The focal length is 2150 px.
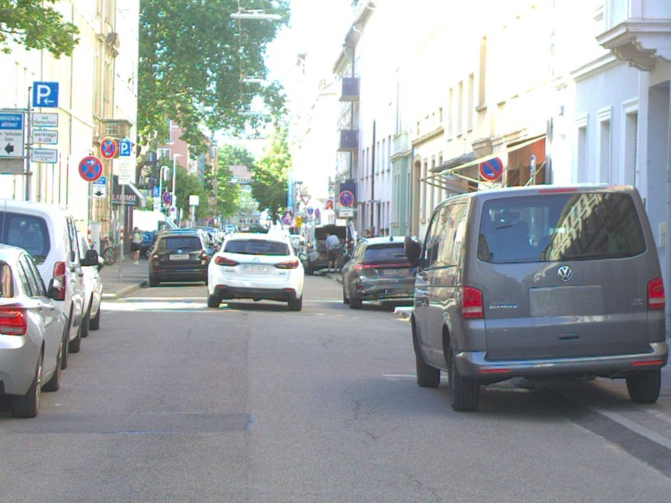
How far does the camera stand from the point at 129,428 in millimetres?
16878

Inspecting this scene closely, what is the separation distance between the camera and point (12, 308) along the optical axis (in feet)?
56.3

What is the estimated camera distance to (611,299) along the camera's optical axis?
60.3 feet

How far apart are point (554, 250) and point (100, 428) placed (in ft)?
14.0

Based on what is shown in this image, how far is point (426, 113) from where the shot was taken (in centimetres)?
7967

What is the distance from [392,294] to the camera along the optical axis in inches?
1728

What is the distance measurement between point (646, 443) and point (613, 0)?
20957mm

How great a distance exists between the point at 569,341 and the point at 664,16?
11641 millimetres

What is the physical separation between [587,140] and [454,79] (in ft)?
93.8

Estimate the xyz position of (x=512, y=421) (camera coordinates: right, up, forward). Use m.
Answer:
(1.51, -1.44, 18.35)

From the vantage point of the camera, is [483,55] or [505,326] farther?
[483,55]

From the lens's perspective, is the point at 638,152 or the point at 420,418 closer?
the point at 420,418

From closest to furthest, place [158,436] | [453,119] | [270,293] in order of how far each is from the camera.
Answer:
[158,436] < [270,293] < [453,119]

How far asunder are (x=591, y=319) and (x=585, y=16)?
22918mm

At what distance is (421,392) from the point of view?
21050 millimetres

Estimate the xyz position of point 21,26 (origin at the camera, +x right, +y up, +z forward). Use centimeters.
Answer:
(-659, 468, 4503)

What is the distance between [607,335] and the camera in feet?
60.2

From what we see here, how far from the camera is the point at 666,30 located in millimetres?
28910

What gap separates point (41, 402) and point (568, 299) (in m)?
4.54

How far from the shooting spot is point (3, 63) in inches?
1879

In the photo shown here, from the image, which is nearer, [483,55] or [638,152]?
[638,152]

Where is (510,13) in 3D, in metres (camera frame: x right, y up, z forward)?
(4.21, 5.69, 51.86)

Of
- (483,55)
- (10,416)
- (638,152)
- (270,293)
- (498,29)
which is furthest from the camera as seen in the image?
(483,55)
